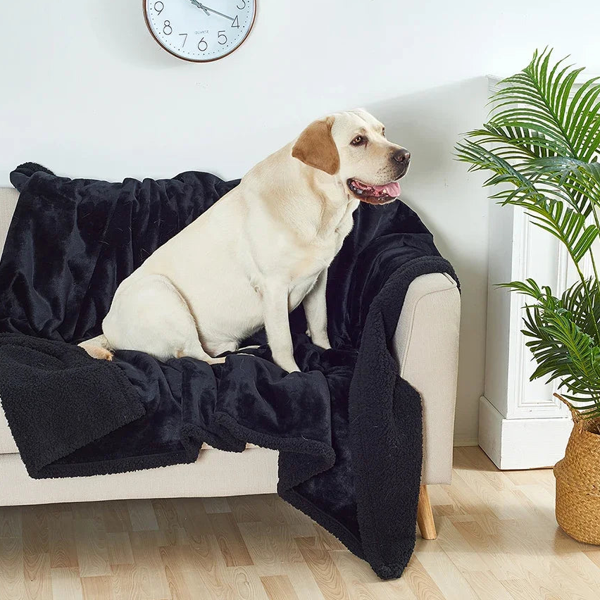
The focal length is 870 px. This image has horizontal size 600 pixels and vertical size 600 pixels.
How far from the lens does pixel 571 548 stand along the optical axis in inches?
90.9

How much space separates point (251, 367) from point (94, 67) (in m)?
1.21

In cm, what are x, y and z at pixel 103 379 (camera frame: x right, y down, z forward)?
(-46, 19, 204)

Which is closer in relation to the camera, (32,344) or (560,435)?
(32,344)

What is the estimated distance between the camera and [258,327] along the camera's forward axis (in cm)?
251

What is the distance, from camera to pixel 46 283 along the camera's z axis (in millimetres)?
2613

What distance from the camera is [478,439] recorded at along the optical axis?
311cm

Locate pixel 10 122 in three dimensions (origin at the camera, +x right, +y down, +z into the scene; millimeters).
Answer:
(-919, -565, 2781)

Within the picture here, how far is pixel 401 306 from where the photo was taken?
2214mm

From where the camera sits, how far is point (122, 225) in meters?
2.66

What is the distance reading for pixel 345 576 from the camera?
215 cm

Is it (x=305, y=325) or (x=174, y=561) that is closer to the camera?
(x=174, y=561)

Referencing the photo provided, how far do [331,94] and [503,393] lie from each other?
1147 mm

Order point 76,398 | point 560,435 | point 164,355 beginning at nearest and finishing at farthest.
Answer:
point 76,398 → point 164,355 → point 560,435

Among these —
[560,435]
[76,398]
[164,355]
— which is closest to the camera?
[76,398]

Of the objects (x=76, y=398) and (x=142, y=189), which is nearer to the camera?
(x=76, y=398)

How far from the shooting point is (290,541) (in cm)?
235

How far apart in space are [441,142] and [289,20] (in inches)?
25.7

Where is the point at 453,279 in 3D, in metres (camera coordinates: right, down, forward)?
(0.40, -0.05, 2.26)

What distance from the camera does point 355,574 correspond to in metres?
2.16

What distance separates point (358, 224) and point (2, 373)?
3.93 ft

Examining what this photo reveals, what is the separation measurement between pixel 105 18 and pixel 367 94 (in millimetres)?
881

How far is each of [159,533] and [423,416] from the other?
80 cm
